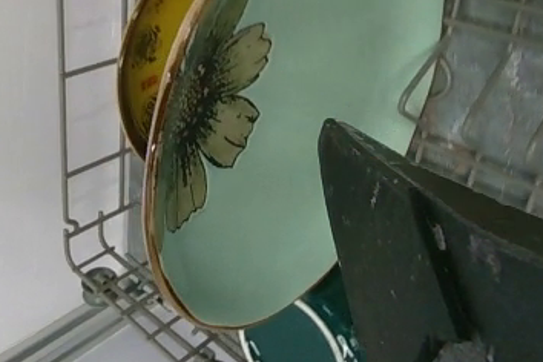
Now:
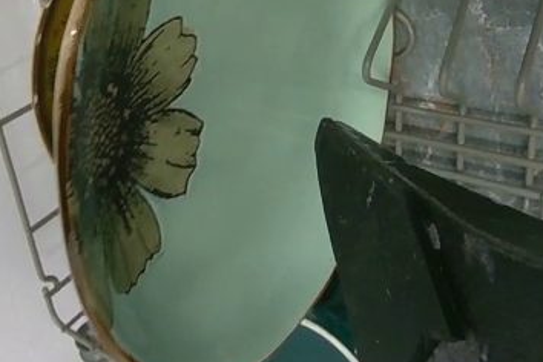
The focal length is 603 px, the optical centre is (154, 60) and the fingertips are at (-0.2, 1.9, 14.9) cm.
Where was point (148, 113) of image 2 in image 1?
[221, 94]
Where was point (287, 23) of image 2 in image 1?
[345, 48]
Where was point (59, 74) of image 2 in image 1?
[173, 49]
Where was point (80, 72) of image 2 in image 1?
[188, 51]
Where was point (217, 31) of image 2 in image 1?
[288, 41]
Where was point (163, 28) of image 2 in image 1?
[249, 29]
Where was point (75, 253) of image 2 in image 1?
[152, 187]
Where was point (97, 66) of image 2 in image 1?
[197, 49]
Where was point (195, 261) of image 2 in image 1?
[229, 223]
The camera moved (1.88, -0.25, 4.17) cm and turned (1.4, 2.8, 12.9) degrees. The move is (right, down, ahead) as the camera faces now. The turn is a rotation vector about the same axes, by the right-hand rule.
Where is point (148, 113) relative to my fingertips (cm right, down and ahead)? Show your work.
Same point in image 1: (221, 94)
Lens distortion: small
Corrected for the turn = (221, 94) rotated by (-1.4, -2.8, -12.9) degrees = (199, 96)
Parallax in x = 199 - 148 = 51 px
Pixels from centre = 199 - 154 = 45 px
Depth = (focal length * move right - pixels from centre * move ahead) / parallax = (603 * 1.88 - 45 * 4.17) / 51 = (1133.64 - 187.65) / 51 = 945.99 / 51 = 18.5 cm
Right of the camera = (x - centre x) * depth / focal length = (148 - 154) * 18.5 / 603 = -0.2 cm
Down from the camera = (y - centre y) * depth / focal length = (113 - 60) * 18.5 / 603 = 1.6 cm
Offset = (right, down, depth) - fingertips = (-0.2, 1.6, 18.5) - (-0.2, 1.9, 14.9) = (0.0, -0.3, 3.6) cm
If I closed now, would that point be between the fingertips? no
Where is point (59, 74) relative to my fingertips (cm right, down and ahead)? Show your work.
Same point in image 1: (173, 49)
Lens distortion: small
Corrected for the turn = (173, 49) rotated by (-1.4, -2.8, -12.9) degrees = (142, 63)
Parallax in x = 142 - 59 = 83 px
Pixels from centre = 142 - 154 = -12 px
Depth = (focal length * move right - pixels from centre * move ahead) / parallax = (603 * 1.88 - (-12) * 4.17) / 83 = (1133.64 - (-50.04)) / 83 = 1183.68 / 83 = 14.3 cm
Right of the camera = (x - centre x) * depth / focal length = (59 - 154) * 14.3 / 603 = -2.3 cm
Down from the camera = (y - centre y) * depth / focal length = (74 - 60) * 14.3 / 603 = 0.3 cm
Offset = (right, down, depth) - fingertips = (-2.3, 0.3, 14.3) - (-0.2, 1.9, 14.9) = (-2.1, -1.6, -0.6) cm
If I closed now, would that point be between the fingertips? maybe
